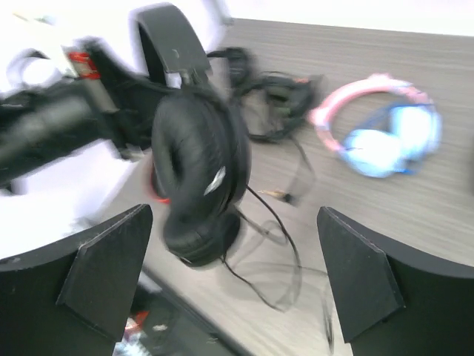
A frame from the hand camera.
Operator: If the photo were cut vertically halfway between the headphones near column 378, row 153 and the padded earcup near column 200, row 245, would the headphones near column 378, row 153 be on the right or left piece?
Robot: Right.
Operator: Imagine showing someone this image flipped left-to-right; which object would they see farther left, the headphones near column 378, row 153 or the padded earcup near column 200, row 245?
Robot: The headphones.
